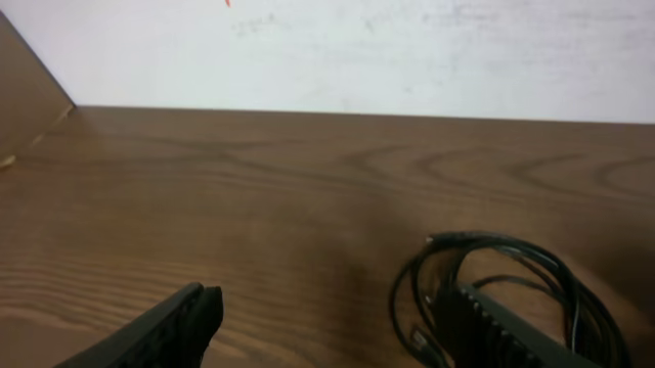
depth of the point at (x=79, y=182) ... 45.8 centimetres
shallower of the point at (x=56, y=101) and the point at (x=492, y=103) ... the point at (x=492, y=103)
the point at (x=48, y=58) / the point at (x=147, y=235) distance ... 37.6 centimetres
more distant of the point at (x=435, y=244) / the point at (x=48, y=58) ... the point at (x=48, y=58)
lens-to-point at (x=147, y=235) distance ... 38.8 centimetres
depth at the point at (x=548, y=287) ... 30.9 centimetres
